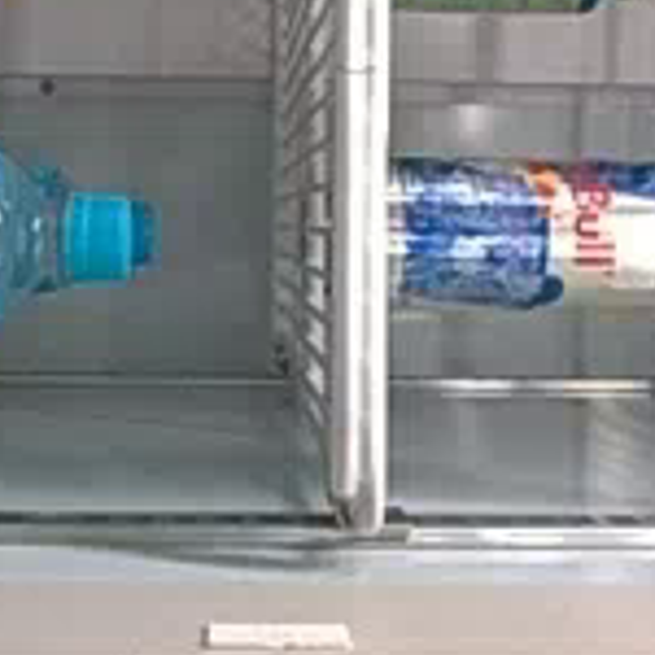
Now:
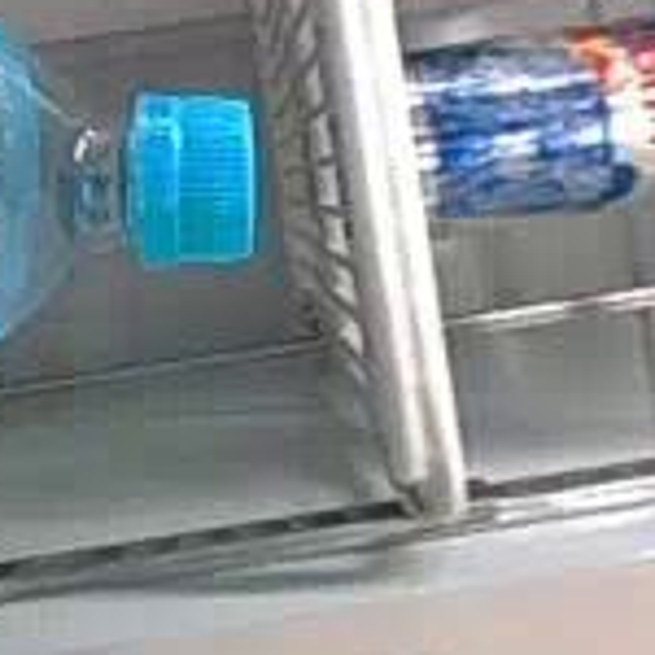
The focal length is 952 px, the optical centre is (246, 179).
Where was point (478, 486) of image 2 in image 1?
[396, 513]
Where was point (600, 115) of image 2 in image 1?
[541, 234]
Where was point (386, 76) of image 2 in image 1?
[375, 183]
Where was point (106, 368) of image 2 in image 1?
[94, 373]
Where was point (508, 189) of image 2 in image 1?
[459, 282]
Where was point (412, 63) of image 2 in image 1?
[400, 168]
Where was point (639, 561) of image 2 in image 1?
[507, 584]
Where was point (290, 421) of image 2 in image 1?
[252, 443]
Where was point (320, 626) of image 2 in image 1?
[257, 591]
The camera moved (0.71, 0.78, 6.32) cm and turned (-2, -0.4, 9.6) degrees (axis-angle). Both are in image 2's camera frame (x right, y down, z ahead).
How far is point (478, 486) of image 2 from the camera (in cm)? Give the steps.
Same point in image 1: (396, 513)
Lens distortion: small
With the camera's turn undone = (396, 513) rotated by (2, 0.4, -9.6) degrees = (451, 447)
Shift in y = 447 - 486 = -39 px
Pixels from centre = 447 - 179 = 268 px
Depth = (focal length * move down - pixels from centre * move ahead) / shift = (952 * 0.78 - 268 * 6.32) / (-39) = (742.56 - 1693.76) / (-39) = -951.2 / (-39) = 24.4 cm
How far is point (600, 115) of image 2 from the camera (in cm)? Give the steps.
Same point in image 1: (541, 234)
Lens distortion: small
With the camera's turn undone = (541, 234) rotated by (2, 0.4, -9.6) degrees = (550, 150)
Shift in x = 550 - 600 = -50 px
Pixels from centre = 550 - 246 = 304 px
Depth = (focal length * move right - pixels from centre * move ahead) / shift = (952 * 0.71 - 304 * 6.32) / (-50) = (675.92 - 1921.28) / (-50) = -1245.36 / (-50) = 24.9 cm
